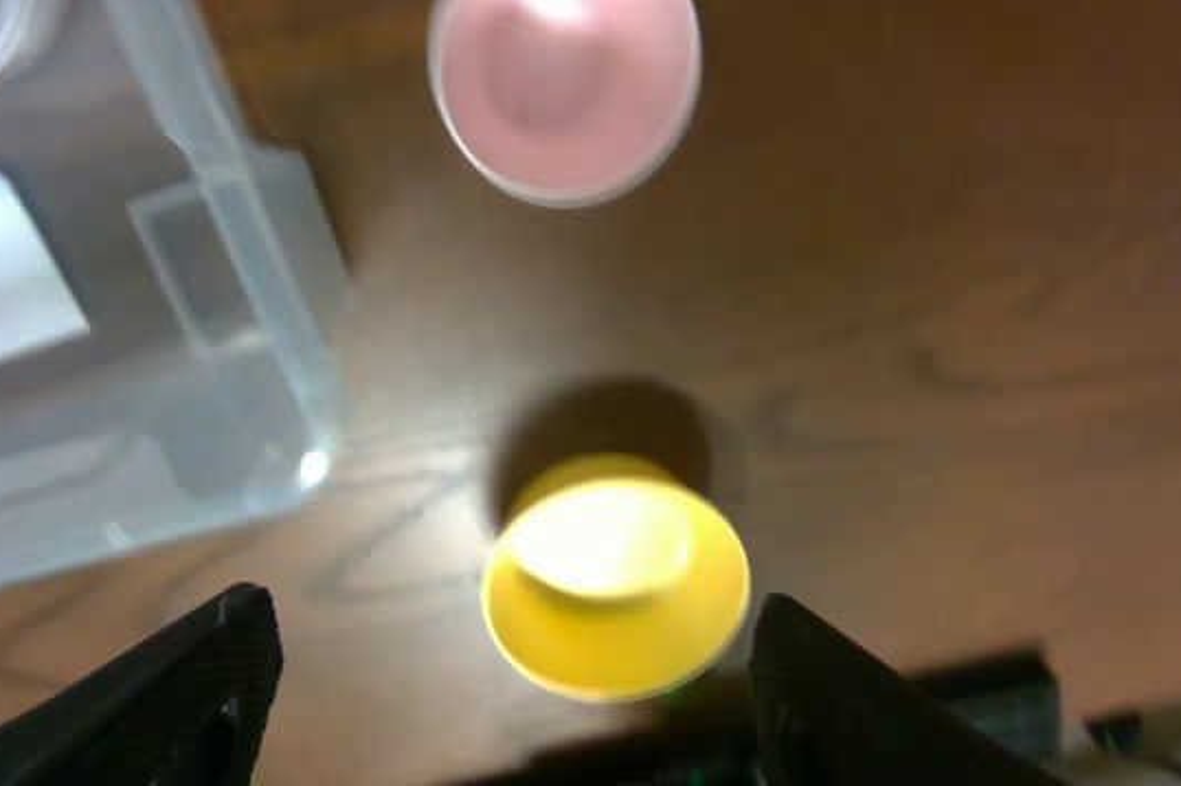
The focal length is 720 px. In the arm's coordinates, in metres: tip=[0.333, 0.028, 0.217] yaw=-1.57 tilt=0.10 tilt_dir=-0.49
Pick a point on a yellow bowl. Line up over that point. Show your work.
Yellow bowl: pixel (606, 646)
Going straight down, the gripper lands at: (484, 290)
Gap right in the picture ≈ 0.061 m
Gap up in the picture ≈ -0.178 m
Picture right, in the arm's axes = (cos(yaw), sin(yaw)) = (cos(-1.57), sin(-1.57)) = (0.001, -1.000)
Picture up, in the arm's axes = (-sin(yaw), cos(yaw)) = (1.000, 0.001)
Move = gap right × picture right + gap up × picture up = 0.061 × (0.001, -1.000) + (-0.178) × (1.000, 0.001) = (-0.178, -0.061) m
New position = tip + move = (0.333, 0.028) + (-0.178, -0.061) = (0.155, -0.033) m
Distance to move = √((-0.178)² + (-0.061)²) = 0.188 m
Lined up before the move (within 0.02 m)? 0.188 ≥ 0.02, so no
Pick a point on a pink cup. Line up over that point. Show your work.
Pink cup: pixel (563, 71)
Going straight down, the gripper lands at: (484, 290)
Gap right in the picture ≈ 0.031 m
Gap up in the picture ≈ 0.088 m
Picture right, in the arm's axes = (cos(yaw), sin(yaw)) = (cos(-1.57), sin(-1.57)) = (0.001, -1.000)
Picture up, in the arm's axes = (-sin(yaw), cos(yaw)) = (1.000, 0.001)
Move = gap right × picture right + gap up × picture up = 0.031 × (0.001, -1.000) + 0.088 × (1.000, 0.001) = (0.088, -0.031) m
New position = tip + move = (0.333, 0.028) + (0.088, -0.031) = (0.421, -0.003) m
Distance to move = √(0.088² + (-0.031)²) = 0.093 m
Lined up before the move (within 0.02 m)? 0.093 ≥ 0.02, so no
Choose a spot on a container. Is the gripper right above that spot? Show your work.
Container: pixel (88, 435)
Going straight down, the gripper lands at: (484, 290)
Gap right in the picture ≈ -0.185 m
Gap up in the picture ≈ -0.069 m
Picture right, in the arm's axes = (cos(yaw), sin(yaw)) = (cos(-1.57), sin(-1.57)) = (0.001, -1.000)
Picture up, in the arm's axes = (-sin(yaw), cos(yaw)) = (1.000, 0.001)
Move = gap right × picture right + gap up × picture up = -0.185 × (0.001, -1.000) + (-0.069) × (1.000, 0.001) = (-0.069, 0.185) m
New position = tip + move = (0.333, 0.028) + (-0.069, 0.185) = (0.264, 0.213) m
Distance to move = √((-0.069)² + 0.185²) = 0.197 m
Lined up (within 0.02 m)? 0.197 ≥ 0.02, so no
